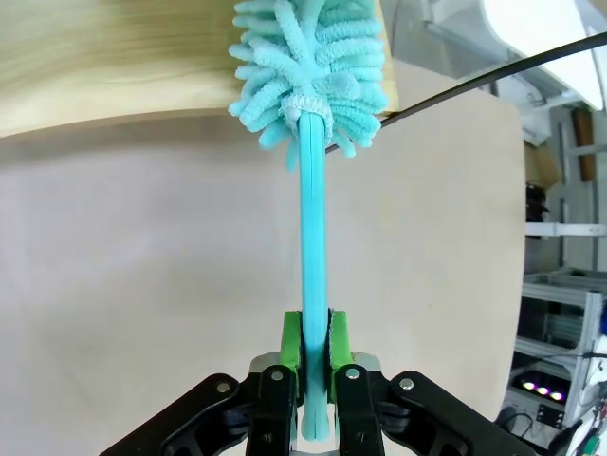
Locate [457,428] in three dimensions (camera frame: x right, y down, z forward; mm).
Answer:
(41, 53, 77)

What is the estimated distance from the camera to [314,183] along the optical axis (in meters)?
0.129

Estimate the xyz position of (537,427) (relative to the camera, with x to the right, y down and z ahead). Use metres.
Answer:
(1.690, 1.434, 1.849)

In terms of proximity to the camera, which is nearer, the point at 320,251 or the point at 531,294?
the point at 320,251

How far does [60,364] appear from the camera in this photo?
285 millimetres

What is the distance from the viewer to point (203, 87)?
0.598ft

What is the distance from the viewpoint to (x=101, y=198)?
30.2 centimetres

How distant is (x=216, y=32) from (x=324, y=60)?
3.98 inches

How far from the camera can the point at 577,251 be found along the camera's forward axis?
2.397 meters

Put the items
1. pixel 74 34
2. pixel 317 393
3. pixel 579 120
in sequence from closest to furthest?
1. pixel 317 393
2. pixel 74 34
3. pixel 579 120

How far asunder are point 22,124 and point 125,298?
216 millimetres

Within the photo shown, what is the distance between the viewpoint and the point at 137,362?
319 millimetres

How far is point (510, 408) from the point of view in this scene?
1.994 m

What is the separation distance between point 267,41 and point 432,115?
380 millimetres

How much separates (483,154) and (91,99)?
1.700ft

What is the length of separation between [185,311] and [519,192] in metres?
0.555

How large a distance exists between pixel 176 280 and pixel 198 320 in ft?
0.158

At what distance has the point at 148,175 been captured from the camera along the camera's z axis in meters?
0.319

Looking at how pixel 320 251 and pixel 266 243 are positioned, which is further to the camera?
pixel 266 243

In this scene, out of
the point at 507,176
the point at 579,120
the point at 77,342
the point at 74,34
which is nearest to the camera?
the point at 74,34

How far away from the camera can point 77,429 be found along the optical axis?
0.289 metres

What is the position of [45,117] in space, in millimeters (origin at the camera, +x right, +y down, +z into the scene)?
(-151, -67, 148)

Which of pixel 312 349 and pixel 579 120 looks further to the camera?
pixel 579 120
